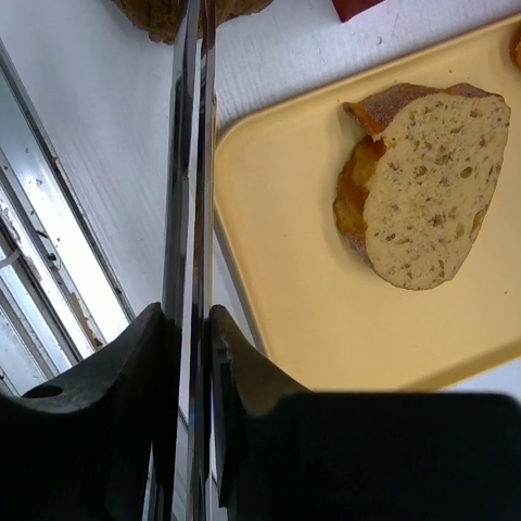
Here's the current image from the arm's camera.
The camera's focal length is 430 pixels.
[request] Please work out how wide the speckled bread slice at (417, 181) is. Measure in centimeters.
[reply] About 8.9 centimeters.
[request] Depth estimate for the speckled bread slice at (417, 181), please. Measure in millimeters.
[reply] About 235 millimeters.
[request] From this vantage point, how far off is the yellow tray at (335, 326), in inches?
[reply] About 11.2 inches.
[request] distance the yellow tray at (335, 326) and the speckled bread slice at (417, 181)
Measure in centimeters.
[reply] About 10.4 centimeters.
